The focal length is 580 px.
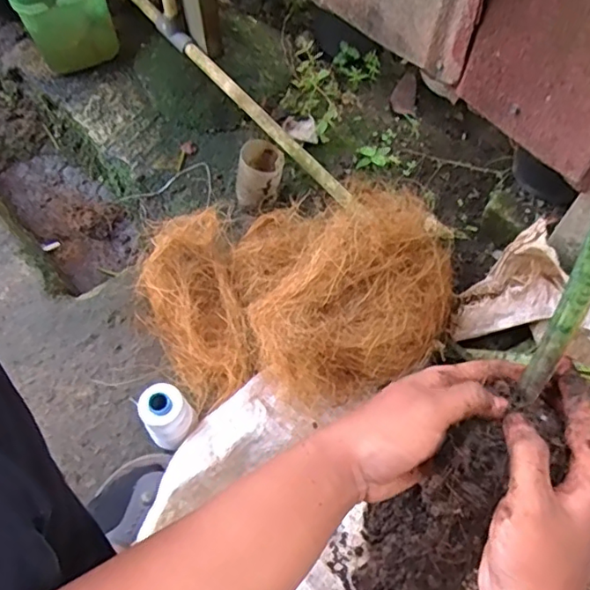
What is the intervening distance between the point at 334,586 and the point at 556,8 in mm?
627

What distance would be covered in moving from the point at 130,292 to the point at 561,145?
1.813 feet

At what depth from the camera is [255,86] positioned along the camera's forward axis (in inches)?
37.22

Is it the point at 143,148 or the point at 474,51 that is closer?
the point at 474,51

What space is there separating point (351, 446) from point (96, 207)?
81.1 cm

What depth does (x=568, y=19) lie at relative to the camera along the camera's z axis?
52.5 centimetres

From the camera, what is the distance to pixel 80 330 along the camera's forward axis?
78.1cm

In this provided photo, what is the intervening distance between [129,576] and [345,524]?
40.0 cm

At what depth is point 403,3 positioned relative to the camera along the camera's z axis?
25.81 inches

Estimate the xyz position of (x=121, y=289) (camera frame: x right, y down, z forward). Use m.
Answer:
(-0.237, -0.008, 0.790)

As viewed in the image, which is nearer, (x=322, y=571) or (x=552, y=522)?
(x=552, y=522)

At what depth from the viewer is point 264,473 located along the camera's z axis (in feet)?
1.220

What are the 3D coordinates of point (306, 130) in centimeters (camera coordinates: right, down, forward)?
(1.9, -26.3, 92.3)

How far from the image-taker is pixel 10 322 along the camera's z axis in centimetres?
79.4

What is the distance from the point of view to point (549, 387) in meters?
0.416

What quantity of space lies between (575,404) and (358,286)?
0.992 ft

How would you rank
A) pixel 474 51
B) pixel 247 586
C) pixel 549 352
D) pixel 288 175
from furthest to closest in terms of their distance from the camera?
pixel 288 175
pixel 474 51
pixel 549 352
pixel 247 586

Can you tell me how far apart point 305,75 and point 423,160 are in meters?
0.239

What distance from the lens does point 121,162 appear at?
932 millimetres

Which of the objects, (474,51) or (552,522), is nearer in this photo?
(552,522)

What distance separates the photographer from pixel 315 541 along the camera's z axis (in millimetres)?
359

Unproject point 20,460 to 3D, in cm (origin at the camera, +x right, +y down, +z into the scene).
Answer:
(-15.7, 9.4, 32.9)

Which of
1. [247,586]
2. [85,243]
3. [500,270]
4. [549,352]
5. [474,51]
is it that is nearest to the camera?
[247,586]
